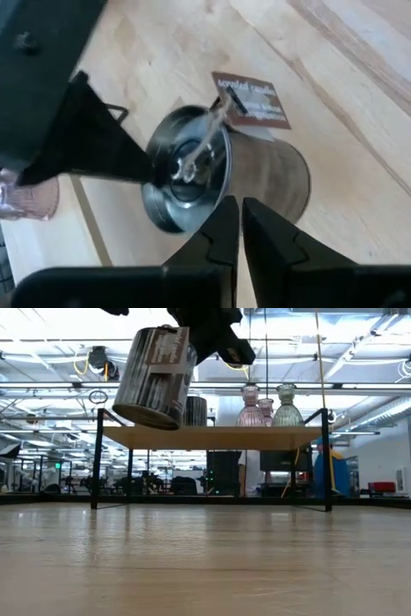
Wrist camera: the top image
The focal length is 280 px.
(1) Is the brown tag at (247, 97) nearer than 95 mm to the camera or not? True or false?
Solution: False
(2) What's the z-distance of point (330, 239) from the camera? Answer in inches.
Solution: 11.4 in
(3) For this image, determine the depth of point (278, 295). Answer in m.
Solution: 0.064 m
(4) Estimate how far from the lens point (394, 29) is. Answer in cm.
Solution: 26.4 cm
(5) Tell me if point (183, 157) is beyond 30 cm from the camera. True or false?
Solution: False
